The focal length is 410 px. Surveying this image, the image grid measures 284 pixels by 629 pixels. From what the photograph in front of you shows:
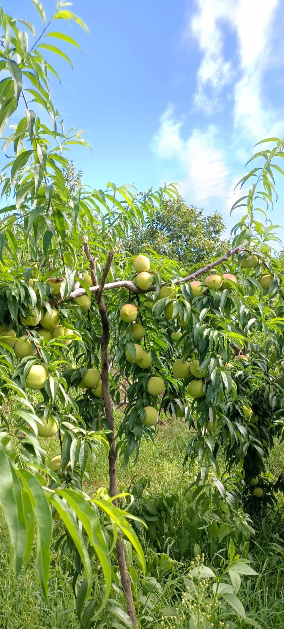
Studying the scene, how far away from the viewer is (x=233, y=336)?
4.27ft

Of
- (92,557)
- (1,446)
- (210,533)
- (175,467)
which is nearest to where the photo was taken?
(1,446)

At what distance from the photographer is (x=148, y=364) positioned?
154 cm

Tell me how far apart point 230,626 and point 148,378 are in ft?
3.40

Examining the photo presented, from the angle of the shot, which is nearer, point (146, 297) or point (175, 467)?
point (146, 297)

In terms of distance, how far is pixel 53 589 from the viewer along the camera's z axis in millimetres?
1972

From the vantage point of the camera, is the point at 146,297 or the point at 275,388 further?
the point at 275,388

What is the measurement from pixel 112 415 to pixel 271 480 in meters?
2.19

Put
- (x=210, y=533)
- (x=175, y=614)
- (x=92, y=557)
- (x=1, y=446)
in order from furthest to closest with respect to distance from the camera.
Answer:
(x=210, y=533) > (x=175, y=614) > (x=92, y=557) > (x=1, y=446)

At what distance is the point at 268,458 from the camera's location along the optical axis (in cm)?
353

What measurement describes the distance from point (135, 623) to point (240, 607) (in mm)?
363

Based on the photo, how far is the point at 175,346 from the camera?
5.85 ft

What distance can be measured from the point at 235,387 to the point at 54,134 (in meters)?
1.00

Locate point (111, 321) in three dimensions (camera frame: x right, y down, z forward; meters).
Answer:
(-0.14, 0.03, 1.92)

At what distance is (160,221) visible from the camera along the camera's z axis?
737 cm

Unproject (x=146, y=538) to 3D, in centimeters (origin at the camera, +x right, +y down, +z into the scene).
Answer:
(3, 131, 240)

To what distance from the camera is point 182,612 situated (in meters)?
1.52

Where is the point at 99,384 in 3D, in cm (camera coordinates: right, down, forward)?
(-17, 28, 165)

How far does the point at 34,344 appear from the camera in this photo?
119 centimetres

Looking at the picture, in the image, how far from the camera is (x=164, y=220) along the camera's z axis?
7.30m

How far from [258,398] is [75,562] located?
4.86 feet

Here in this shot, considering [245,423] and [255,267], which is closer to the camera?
[255,267]

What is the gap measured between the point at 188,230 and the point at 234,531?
5836 millimetres
